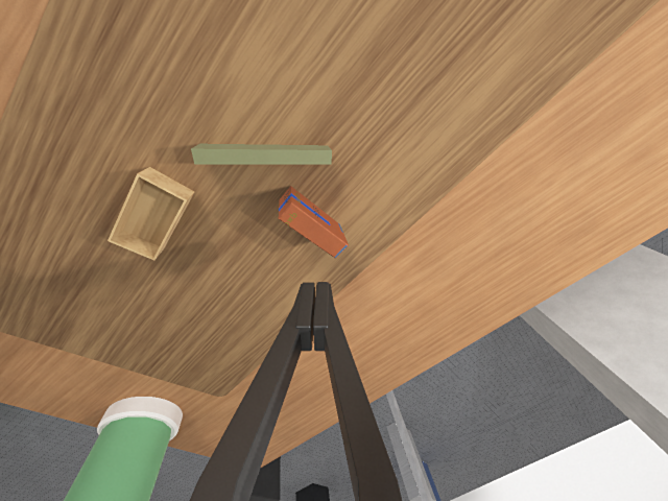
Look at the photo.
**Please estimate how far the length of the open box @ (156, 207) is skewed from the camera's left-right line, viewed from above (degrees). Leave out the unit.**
52

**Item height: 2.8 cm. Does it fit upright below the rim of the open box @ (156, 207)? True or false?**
False.

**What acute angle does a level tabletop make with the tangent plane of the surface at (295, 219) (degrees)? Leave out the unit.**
0

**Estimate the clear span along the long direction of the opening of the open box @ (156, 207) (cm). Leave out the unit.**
6.0

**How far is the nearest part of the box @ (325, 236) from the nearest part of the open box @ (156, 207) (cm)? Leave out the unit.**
6.7

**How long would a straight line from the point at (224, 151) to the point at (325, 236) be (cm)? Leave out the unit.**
9.2

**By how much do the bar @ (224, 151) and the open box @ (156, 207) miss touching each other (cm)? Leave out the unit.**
2.9

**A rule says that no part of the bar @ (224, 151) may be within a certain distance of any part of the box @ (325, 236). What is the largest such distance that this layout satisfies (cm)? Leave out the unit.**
2.2

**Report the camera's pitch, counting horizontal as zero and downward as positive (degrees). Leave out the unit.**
58

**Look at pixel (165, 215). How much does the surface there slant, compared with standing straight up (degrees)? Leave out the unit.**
90

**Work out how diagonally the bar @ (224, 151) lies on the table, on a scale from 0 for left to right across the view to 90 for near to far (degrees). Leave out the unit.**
2

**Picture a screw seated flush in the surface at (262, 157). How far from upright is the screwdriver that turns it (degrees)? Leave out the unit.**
0

